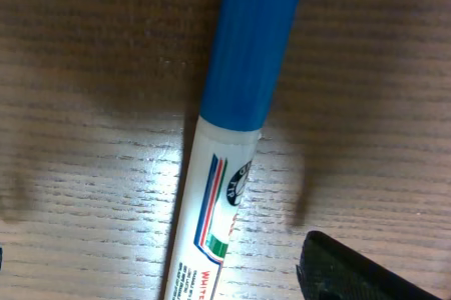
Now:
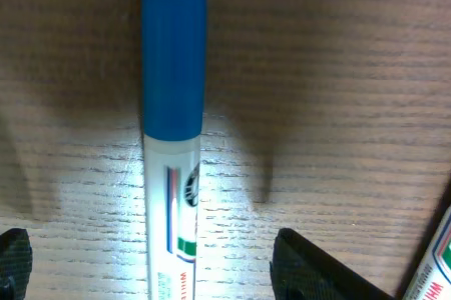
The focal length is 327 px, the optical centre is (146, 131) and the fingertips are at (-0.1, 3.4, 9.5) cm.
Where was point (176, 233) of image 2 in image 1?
[209, 229]
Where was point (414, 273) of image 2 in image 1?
out of view
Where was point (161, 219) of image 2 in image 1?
[195, 212]
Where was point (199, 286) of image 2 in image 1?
[222, 287]
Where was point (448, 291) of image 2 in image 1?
out of view
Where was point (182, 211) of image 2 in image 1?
[221, 208]
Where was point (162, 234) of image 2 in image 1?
[193, 228]
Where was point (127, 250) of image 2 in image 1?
[146, 245]
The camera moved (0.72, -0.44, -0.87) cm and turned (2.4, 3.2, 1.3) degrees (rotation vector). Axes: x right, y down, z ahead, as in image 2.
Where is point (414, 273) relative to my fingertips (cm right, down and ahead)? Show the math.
Match in image 1: out of view, so can't triangulate
Depth ≈ 12.0 cm
Right of the camera ≈ 10.0 cm
Down from the camera ≈ 5.3 cm
Offset = (right, down, depth) - fingertips = (10.0, 5.3, 12.0) - (-0.1, 3.4, 9.5) = (10.1, 1.9, 2.5) cm
If I closed now, would that point be between the fingertips? no
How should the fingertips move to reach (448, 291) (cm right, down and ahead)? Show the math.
Match in image 1: out of view, so can't triangulate
Depth ≈ 10.8 cm
Right of the camera = (x - centre x) * depth / focal length = (448 - 146) * 10.8 / 327 = 10.0 cm
Down from the camera = (y - centre y) * depth / focal length = (291 - 131) * 10.8 / 327 = 5.3 cm
Offset = (right, down, depth) - fingertips = (10.0, 5.3, 10.8) - (-0.1, 3.4, 9.5) = (10.1, 1.9, 1.3) cm
If I closed now, would that point be between the fingertips? no
